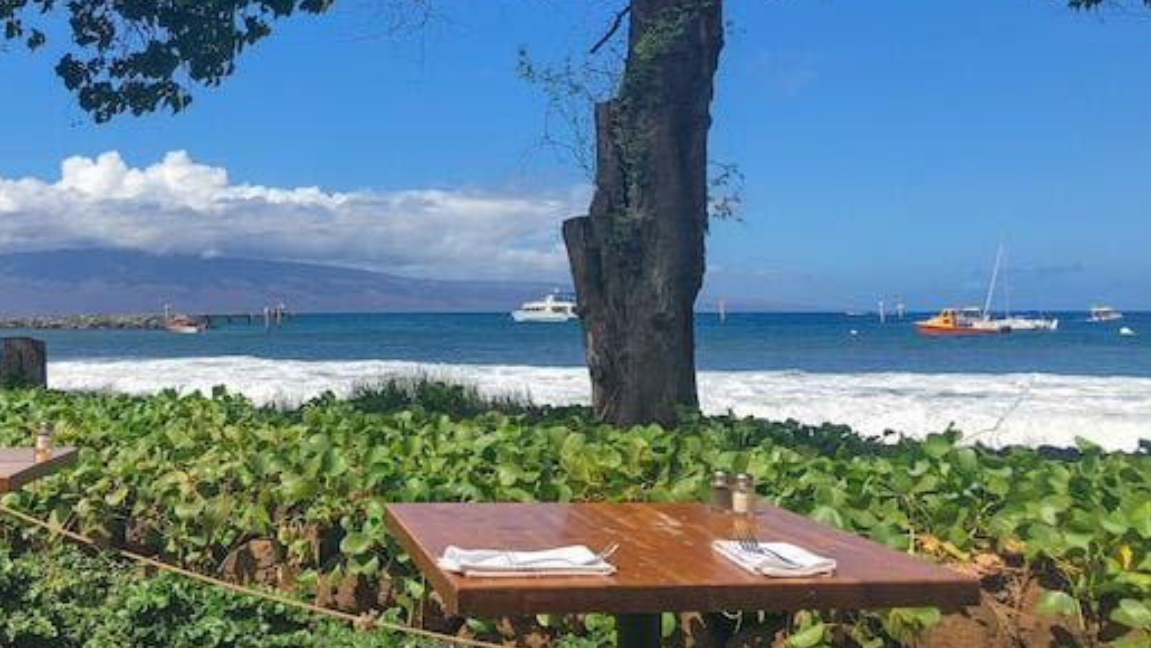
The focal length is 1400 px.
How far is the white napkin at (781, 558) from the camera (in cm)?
315.9
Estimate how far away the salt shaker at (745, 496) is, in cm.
386.1
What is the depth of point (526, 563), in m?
3.09
